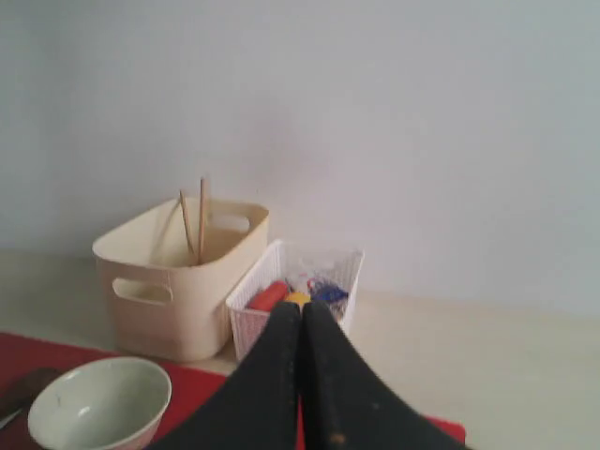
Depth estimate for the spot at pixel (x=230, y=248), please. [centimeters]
Its depth is about 77.4 cm.
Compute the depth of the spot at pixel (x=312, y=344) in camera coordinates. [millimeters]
About 93 mm from the camera.
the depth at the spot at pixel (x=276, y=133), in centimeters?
It's roughly 69.8 cm from the lens.
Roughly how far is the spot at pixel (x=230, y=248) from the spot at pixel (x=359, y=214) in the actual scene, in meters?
About 0.225 m, straight-line.
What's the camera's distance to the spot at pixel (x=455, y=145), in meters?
Roughly 0.642 m from the viewpoint.
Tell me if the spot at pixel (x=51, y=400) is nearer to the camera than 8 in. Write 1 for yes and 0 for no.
0
